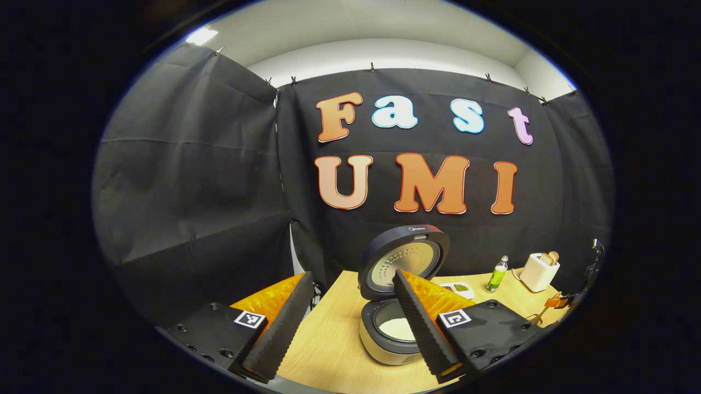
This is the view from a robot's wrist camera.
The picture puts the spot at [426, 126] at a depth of 75.3 centimeters.
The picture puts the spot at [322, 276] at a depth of 113.4 centimeters.
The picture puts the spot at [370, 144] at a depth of 84.6 centimeters.
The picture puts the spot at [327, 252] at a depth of 108.6 centimeters.
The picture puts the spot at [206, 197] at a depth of 51.7 centimeters.
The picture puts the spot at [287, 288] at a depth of 10.8 centimeters.
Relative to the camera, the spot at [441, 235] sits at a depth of 34.2 centimeters.
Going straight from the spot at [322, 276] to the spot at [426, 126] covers 125.4 centimeters.
